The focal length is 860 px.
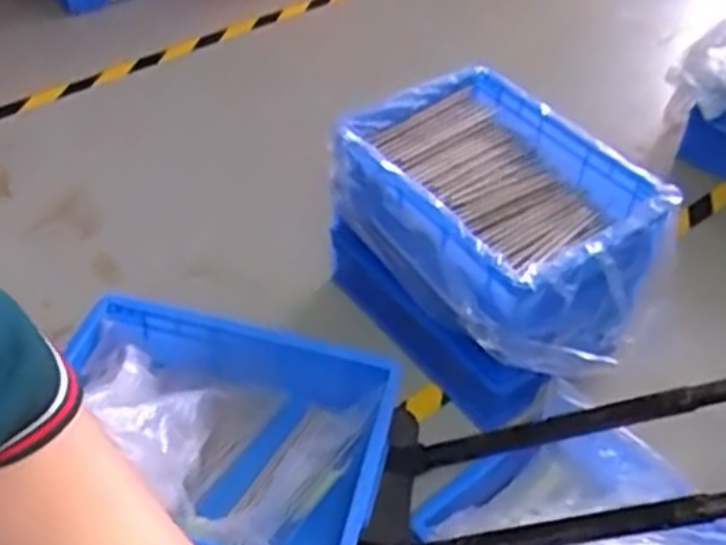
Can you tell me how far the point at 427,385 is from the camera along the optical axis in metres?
1.27

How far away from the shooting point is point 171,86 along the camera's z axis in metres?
1.71

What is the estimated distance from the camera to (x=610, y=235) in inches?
42.16

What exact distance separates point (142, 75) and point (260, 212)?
38.1 centimetres

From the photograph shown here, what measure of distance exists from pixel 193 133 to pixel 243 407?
0.77m

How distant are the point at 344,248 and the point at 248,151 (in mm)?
425

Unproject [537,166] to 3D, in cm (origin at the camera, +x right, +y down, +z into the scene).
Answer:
(24.9, -15.2, 122.3)

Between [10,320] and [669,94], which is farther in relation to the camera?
[669,94]

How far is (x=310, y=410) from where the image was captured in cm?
108.1

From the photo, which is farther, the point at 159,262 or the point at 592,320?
the point at 159,262

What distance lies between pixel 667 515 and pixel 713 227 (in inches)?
32.48

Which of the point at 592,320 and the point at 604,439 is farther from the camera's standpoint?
the point at 592,320

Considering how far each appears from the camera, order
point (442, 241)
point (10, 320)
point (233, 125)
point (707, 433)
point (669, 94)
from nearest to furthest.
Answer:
1. point (10, 320)
2. point (707, 433)
3. point (442, 241)
4. point (669, 94)
5. point (233, 125)

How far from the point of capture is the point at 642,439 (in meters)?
1.01

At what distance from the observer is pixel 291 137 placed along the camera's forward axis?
1.67 m

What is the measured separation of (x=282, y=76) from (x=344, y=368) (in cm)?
83.5

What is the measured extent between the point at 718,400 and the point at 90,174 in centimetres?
117.9

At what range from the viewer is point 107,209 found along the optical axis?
159.8 cm

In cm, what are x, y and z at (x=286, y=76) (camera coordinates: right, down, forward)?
(-15.4, -39.4, 172.3)

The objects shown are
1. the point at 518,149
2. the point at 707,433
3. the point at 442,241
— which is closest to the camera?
the point at 707,433

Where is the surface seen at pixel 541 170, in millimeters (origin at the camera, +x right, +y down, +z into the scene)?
(254, -146, 1219)

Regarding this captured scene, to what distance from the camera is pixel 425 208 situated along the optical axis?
1121 millimetres

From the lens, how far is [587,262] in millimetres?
1060
